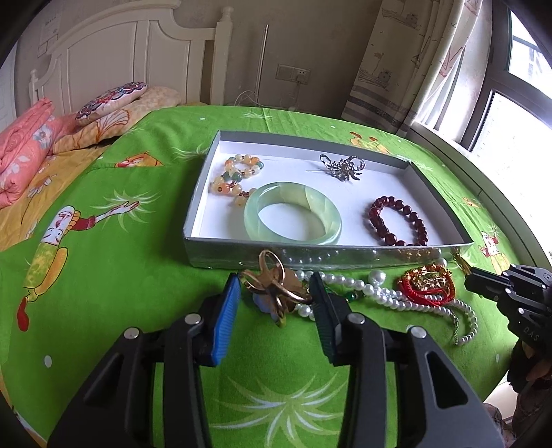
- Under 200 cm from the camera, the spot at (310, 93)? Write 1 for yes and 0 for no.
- 1
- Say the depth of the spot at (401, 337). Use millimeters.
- 68 mm
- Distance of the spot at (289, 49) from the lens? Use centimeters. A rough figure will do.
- 81 cm
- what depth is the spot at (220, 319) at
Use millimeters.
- 79 mm
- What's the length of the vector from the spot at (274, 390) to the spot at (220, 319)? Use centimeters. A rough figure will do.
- 6 cm
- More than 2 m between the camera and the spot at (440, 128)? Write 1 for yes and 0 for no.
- 0
